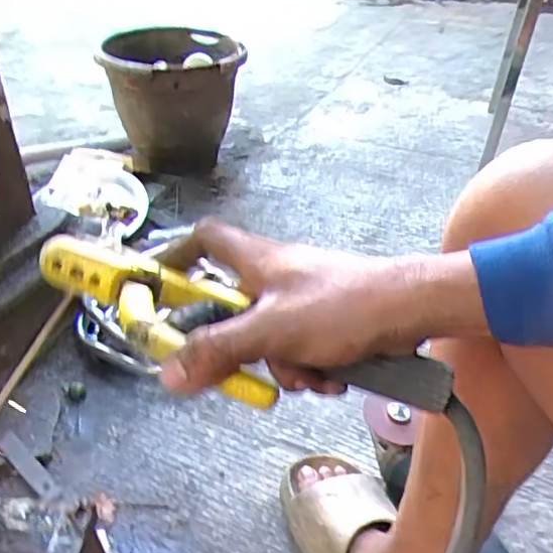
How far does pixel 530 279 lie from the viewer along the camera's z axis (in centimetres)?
27.5

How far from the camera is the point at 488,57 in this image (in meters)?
2.22

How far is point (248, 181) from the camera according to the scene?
4.819ft

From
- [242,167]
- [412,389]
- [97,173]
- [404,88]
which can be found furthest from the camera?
[404,88]

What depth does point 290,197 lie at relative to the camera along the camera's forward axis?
1.41m

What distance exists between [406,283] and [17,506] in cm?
36.6

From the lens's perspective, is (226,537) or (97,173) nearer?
(226,537)

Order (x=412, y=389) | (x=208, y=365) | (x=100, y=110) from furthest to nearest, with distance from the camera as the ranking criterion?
(x=100, y=110) → (x=412, y=389) → (x=208, y=365)

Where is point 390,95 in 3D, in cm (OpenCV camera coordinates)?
(37.2, -59.3, 190.2)

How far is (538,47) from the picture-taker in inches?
85.71

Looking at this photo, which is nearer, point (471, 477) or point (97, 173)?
point (471, 477)

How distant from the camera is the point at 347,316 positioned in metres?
0.28

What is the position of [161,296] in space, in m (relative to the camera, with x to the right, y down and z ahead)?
(-0.070, 0.012, 0.355)

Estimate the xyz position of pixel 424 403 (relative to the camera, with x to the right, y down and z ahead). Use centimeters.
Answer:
(8.4, 7.2, 32.9)

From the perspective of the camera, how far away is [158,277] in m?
0.36

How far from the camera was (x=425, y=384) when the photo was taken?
0.32 m

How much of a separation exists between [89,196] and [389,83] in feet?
3.73

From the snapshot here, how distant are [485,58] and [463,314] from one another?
221.4 cm

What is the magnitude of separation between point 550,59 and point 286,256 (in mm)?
2227

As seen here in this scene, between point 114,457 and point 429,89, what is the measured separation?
162.9cm

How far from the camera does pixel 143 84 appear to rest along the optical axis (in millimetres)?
1318

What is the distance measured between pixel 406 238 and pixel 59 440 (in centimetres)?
80.3
